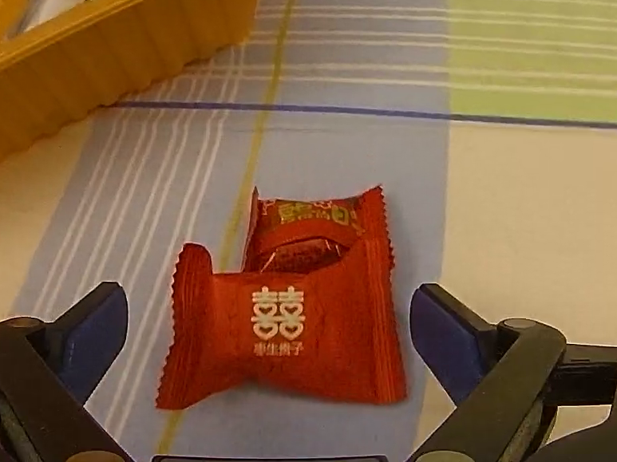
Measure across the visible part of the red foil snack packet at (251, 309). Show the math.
Physical size ~ 6.1 cm
Endpoints: (173, 317), (391, 295)
Size in the image = sqrt((391 - 173)**2 + (317 - 295)**2) = 219 px
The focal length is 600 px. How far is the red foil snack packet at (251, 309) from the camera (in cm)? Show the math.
Distance from the camera = focal length * physical size / size in the image = 600 * 6.1 / 219 = 16.7 cm
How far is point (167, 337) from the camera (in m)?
0.18
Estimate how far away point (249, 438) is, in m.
0.16
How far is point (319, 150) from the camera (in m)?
0.22
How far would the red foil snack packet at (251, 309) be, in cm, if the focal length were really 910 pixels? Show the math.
Distance from the camera = focal length * physical size / size in the image = 910 * 6.1 / 219 = 25.3 cm
